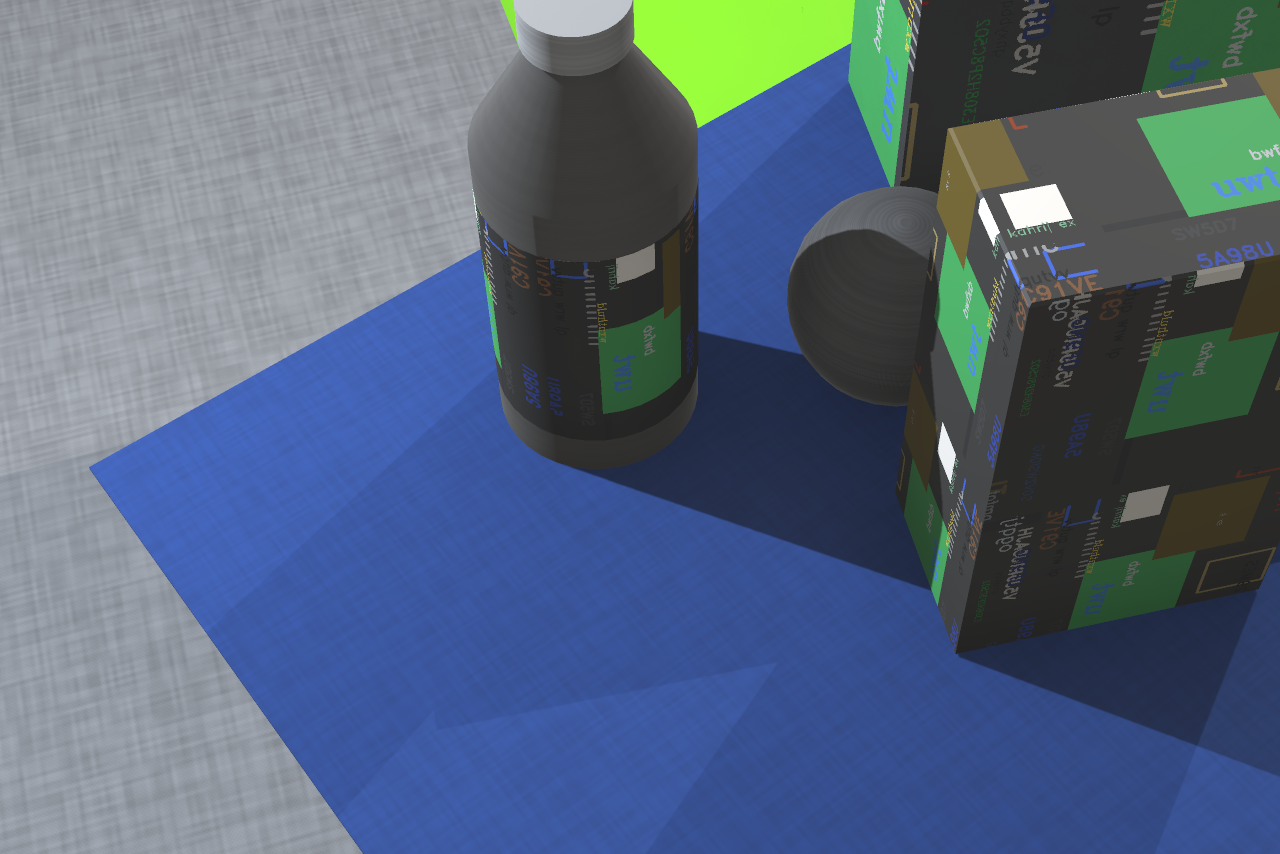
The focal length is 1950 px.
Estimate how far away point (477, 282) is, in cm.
64.7
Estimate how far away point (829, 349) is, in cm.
57.7
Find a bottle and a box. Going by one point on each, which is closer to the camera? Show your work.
Bottle: at (589, 237), depth ≈ 51.6 cm
Box: at (1099, 362), depth ≈ 45.8 cm
Compare the depths: 45.8 < 51.6
Closer to the camera: box
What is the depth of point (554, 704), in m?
0.553
